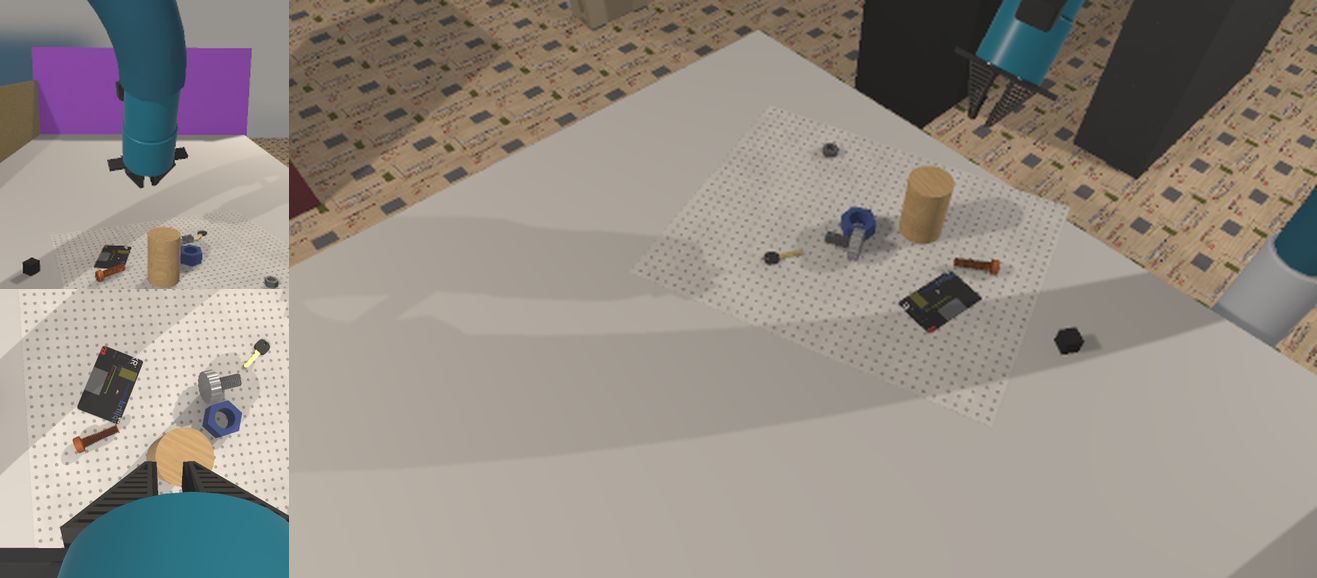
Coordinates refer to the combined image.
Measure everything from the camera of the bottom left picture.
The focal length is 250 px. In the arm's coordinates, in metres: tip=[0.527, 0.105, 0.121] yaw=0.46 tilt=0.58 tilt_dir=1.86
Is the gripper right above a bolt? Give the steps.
Bolt: at (93, 438)
Where the gripper would land: (141, 467)
Error right in the image ≈ -0.055 m
Error up in the image ≈ 0.034 m
Image right, in the arm's axes = (cos(yaw), sin(yaw)) = (cos(0.46), sin(0.46)) = (0.896, 0.444)
Image up, in the arm's axes = (-sin(yaw), cos(yaw)) = (-0.444, 0.896)
Move = error right × image right + error up × image up = -0.055 × (0.896, 0.444) + 0.034 × (-0.444, 0.896) = (-0.064, 0.006) m
Target = tip + move = (0.527, 0.105) + (-0.064, 0.006) = (0.463, 0.111) m
Distance to move = √((-0.064)² + 0.006²) = 0.064 m
Lined up (within 0.02 m)? 0.064 ≥ 0.02, so no
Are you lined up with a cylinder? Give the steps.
Cylinder: at (179, 451)
Where the gripper would land: (141, 467)
Error right in the image ≈ 0.028 m
Error up in the image ≈ 0.015 m
Image right, in the arm's axes = (cos(yaw), sin(yaw)) = (cos(0.46), sin(0.46)) = (0.896, 0.444)
Image up, in the arm's axes = (-sin(yaw), cos(yaw)) = (-0.444, 0.896)
Move = error right × image right + error up × image up = 0.028 × (0.896, 0.444) + 0.015 × (-0.444, 0.896) = (0.018, 0.026) m
Target = tip + move = (0.527, 0.105) + (0.018, 0.026) = (0.545, 0.131) m
Distance to move = √(0.018² + 0.026²) = 0.032 m
Lined up (within 0.02 m)? 0.032 ≥ 0.02, so no
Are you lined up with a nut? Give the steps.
Nut: at (230, 415)
Where the gripper would land: (141, 467)
Error right in the image ≈ 0.108 m
Error up in the image ≈ 0.063 m
Image right, in the arm's axes = (cos(yaw), sin(yaw)) = (cos(0.46), sin(0.46)) = (0.896, 0.444)
Image up, in the arm's axes = (-sin(yaw), cos(yaw)) = (-0.444, 0.896)
Move = error right × image right + error up × image up = 0.108 × (0.896, 0.444) + 0.063 × (-0.444, 0.896) = (0.069, 0.104) m
Target = tip + move = (0.527, 0.105) + (0.069, 0.104) = (0.596, 0.209) m
Distance to move = √(0.069² + 0.104²) = 0.125 m
Lined up (within 0.02 m)? 0.125 ≥ 0.02, so no
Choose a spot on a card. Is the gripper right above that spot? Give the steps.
Card: at (110, 385)
Where the gripper would land: (141, 467)
Error right in the image ≈ -0.037 m
Error up in the image ≈ 0.100 m
Image right, in the arm's axes = (cos(yaw), sin(yaw)) = (cos(0.46), sin(0.46)) = (0.896, 0.444)
Image up, in the arm's axes = (-sin(yaw), cos(yaw)) = (-0.444, 0.896)
Move = error right × image right + error up × image up = -0.037 × (0.896, 0.444) + 0.100 × (-0.444, 0.896) = (-0.078, 0.073) m
Target = tip + move = (0.527, 0.105) + (-0.078, 0.073) = (0.449, 0.178) m
Distance to move = √((-0.078)² + 0.073²) = 0.107 m
Lined up (within 0.02 m)? 0.107 ≥ 0.02, so no
